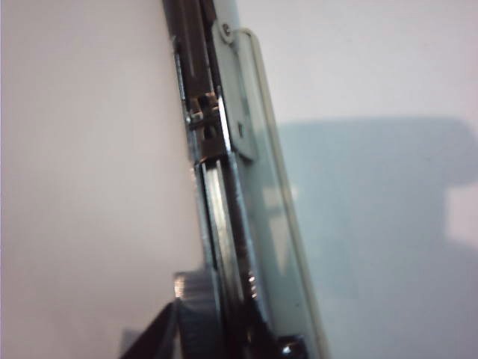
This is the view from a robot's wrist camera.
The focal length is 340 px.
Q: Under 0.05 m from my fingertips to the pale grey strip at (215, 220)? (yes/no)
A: Yes
